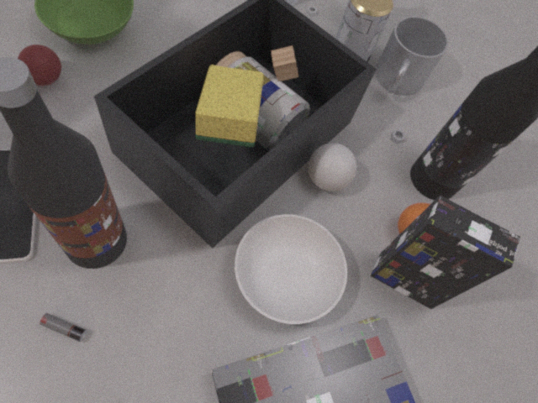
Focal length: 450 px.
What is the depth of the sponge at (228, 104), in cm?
50.2
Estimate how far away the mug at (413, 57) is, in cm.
69.2
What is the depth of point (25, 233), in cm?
55.3
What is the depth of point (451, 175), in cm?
60.4
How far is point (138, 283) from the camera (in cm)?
55.2
